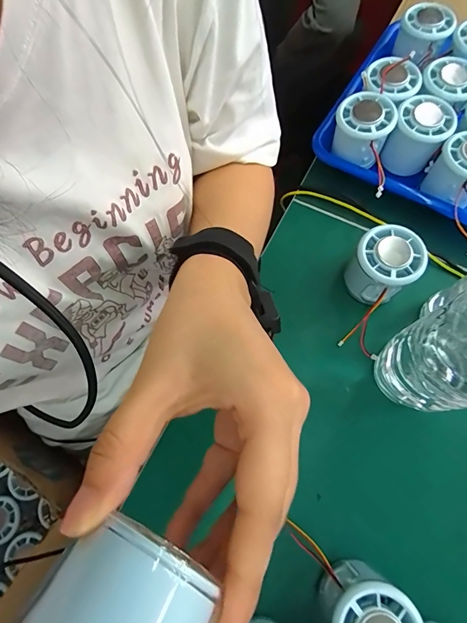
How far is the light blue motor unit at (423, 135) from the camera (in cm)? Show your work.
Edge pixels: (433, 96), (400, 176)
Actual span: about 9.0 cm
Span in the image = sqrt((433 - 400)^2 + (176 - 96)^2) = 87 px
Focal length: about 360 px
Depth = focal length * actual span / span in the image = 360 * 9.0 / 87 = 37.2 cm
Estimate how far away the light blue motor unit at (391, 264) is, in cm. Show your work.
Edge pixels: (347, 265), (427, 265)
Actual span: about 7.4 cm
Span in the image = 427 - 347 = 80 px
Depth = focal length * actual span / span in the image = 360 * 7.4 / 80 = 33.3 cm
